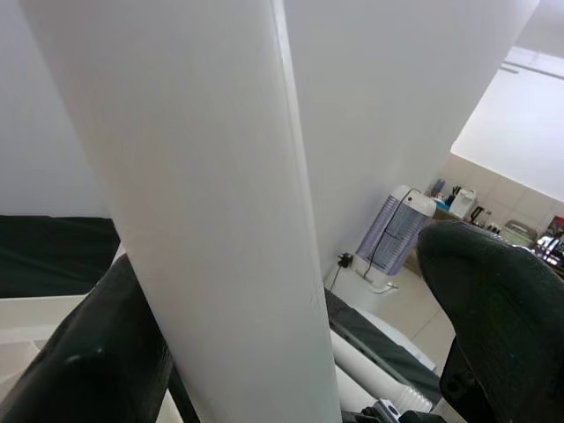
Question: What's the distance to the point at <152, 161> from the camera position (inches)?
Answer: 2.1 inches

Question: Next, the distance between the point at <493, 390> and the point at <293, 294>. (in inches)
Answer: 1.8 inches

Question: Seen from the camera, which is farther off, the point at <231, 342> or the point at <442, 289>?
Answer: the point at <442, 289>

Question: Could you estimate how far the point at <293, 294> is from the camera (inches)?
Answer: 2.4 inches

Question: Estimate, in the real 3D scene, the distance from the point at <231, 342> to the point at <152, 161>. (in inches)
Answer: 1.3 inches

